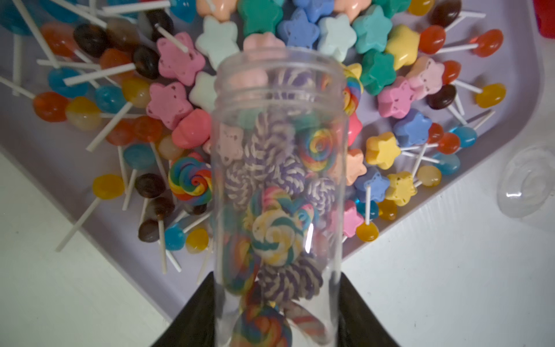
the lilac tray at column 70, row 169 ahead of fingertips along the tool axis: 4.2 centimeters
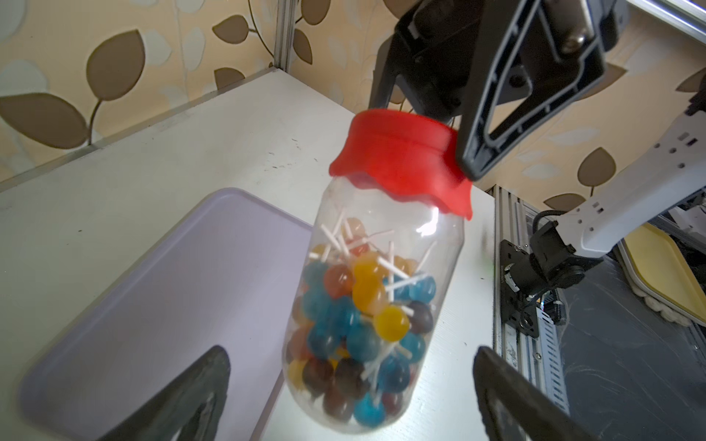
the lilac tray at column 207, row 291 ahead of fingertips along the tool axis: 18.3 centimeters
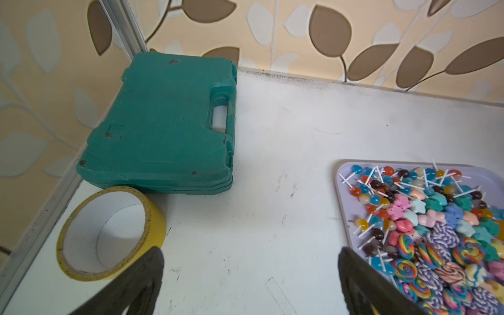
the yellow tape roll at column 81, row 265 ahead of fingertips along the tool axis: 5.4 centimeters
